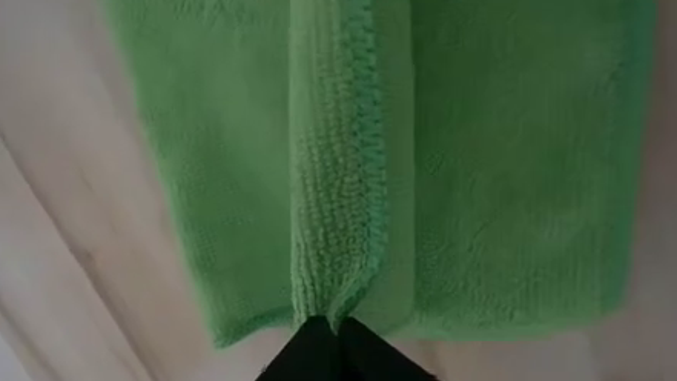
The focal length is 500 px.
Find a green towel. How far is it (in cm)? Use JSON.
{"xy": [393, 119], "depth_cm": 12.9}
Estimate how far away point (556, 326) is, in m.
0.15
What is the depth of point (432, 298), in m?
0.15
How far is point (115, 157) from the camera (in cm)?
18.9
